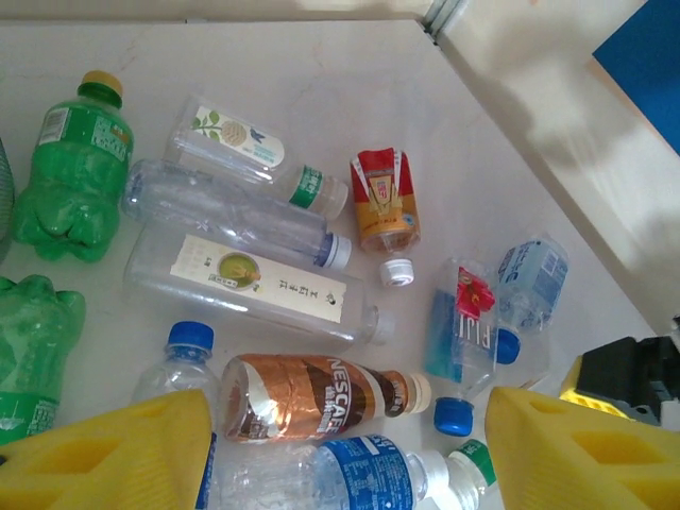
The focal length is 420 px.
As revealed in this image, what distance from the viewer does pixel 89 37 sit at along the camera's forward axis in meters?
0.407

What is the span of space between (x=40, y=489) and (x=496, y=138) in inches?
25.68

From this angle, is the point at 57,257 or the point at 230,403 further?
the point at 57,257

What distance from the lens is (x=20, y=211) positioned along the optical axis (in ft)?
0.870

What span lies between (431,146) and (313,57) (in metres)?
0.189

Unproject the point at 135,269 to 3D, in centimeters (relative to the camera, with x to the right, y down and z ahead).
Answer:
(-13.4, 1.0, 27.2)

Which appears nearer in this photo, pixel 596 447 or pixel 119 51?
pixel 596 447

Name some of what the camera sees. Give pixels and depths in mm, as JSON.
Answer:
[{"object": "brown-labelled bottle", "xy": [319, 398], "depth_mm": 273}]

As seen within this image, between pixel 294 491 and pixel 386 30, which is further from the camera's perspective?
pixel 386 30

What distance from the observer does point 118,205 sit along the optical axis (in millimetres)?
307

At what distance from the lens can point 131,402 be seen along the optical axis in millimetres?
277

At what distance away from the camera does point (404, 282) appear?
0.386 metres

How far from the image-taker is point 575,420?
73 mm

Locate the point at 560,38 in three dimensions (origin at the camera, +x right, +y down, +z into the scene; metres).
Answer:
(0.317, -0.311, 0.597)

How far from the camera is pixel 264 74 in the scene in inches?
18.88

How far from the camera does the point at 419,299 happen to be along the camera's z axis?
0.419 m

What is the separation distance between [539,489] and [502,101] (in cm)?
73.1

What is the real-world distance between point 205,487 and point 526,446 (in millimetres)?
218
